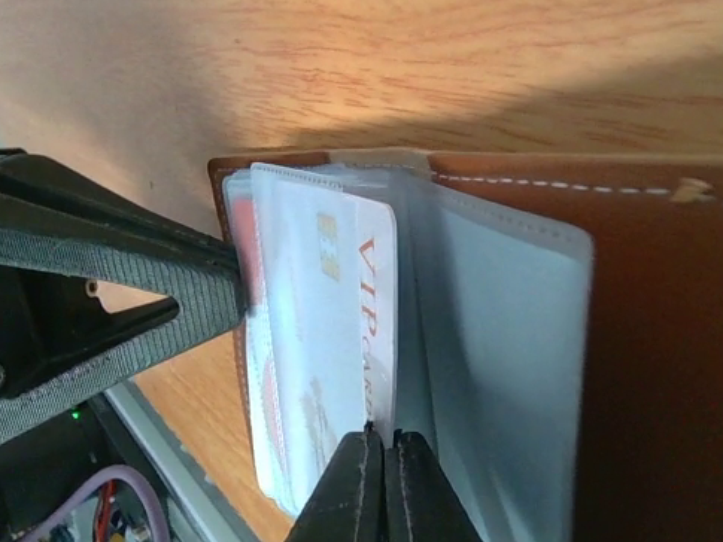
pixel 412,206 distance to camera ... 96 mm
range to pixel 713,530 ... 76 mm
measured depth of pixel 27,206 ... 141 mm
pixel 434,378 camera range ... 101 mm
